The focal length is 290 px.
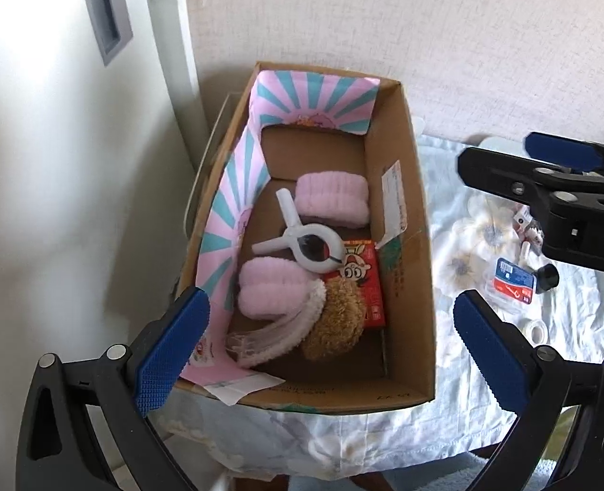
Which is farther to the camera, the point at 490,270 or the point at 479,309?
the point at 490,270

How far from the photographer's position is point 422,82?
0.887 feet

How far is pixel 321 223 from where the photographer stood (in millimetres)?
313

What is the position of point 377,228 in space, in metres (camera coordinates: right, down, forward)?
(0.078, -0.017, 0.297)

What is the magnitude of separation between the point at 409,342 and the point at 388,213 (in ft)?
0.41

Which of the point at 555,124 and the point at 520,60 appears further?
the point at 555,124

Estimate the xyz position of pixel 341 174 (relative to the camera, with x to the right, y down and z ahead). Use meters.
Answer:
(0.044, -0.078, 0.316)

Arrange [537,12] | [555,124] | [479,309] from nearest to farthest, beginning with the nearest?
[479,309]
[537,12]
[555,124]

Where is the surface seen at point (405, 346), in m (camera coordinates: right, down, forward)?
(0.085, 0.087, 0.227)

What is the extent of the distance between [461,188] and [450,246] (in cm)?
9.3

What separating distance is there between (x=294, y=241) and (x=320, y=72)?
17.6 centimetres

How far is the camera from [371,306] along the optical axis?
26.3 centimetres

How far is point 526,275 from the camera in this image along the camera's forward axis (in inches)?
11.08

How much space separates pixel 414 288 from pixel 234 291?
16.2cm

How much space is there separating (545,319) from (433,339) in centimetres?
24.3

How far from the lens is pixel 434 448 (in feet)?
0.77

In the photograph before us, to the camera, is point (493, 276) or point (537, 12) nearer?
point (537, 12)

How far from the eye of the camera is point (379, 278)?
28.0cm

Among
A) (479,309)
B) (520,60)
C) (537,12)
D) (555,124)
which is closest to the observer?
(479,309)

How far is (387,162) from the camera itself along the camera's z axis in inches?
11.22

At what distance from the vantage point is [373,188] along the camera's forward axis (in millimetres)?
316

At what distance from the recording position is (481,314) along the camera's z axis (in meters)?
0.08

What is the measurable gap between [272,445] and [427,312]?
0.631 ft
